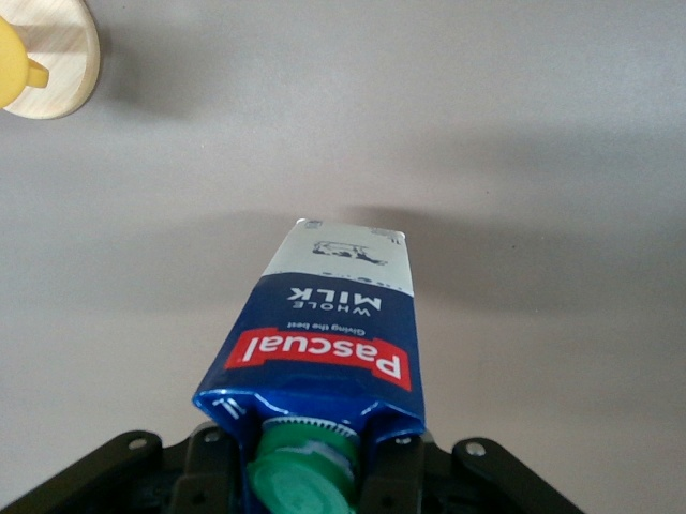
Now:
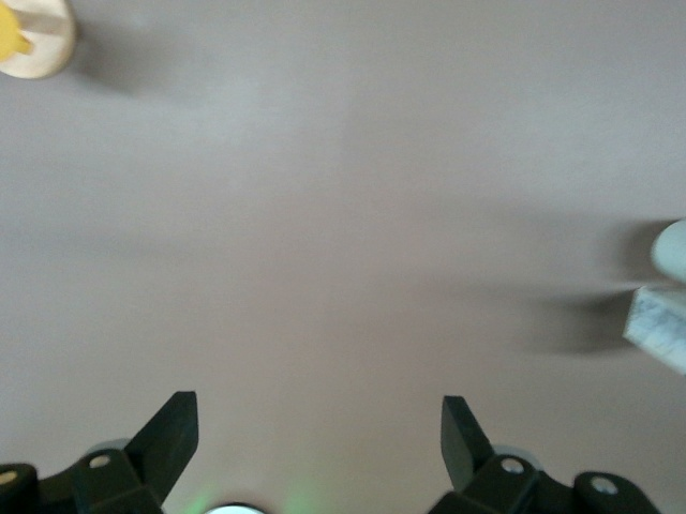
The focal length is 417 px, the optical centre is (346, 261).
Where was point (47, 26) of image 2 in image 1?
[62, 41]
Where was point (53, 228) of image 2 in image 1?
[107, 305]
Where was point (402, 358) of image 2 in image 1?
[581, 421]
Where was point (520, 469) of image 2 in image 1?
on the gripper
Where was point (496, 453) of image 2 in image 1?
on the gripper
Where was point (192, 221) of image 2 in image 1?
hidden
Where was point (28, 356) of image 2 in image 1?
hidden
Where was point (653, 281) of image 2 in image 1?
out of view
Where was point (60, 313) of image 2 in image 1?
[131, 404]
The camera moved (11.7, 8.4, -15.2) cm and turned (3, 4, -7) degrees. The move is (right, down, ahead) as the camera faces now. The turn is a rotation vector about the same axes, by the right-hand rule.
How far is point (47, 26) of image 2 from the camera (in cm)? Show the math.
Match in image 1: (62, 41)
Lens distortion: small
Without the rotation = (62, 41) rotated by (-3, -4, 7) degrees = (55, 23)
Parallax in x = 55 - 47 = 8 px, too small to triangulate
Depth by eye ~ 50.1 cm
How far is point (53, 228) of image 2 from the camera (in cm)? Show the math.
Match in image 1: (107, 305)
Lens distortion: small
Without the rotation = (107, 305) rotated by (-3, -4, 7) degrees = (60, 297)
Parallax in y = 297 - 228 = 69 px
Pixels from centre = 297 - 261 = 36 px
Depth = (focal length * move down - pixels from centre * move ahead) / parallax = (417 * 8.4 - 36 * (-15.2)) / 69 = (3502.8 - (-547.2)) / 69 = 4050 / 69 = 58.7 cm
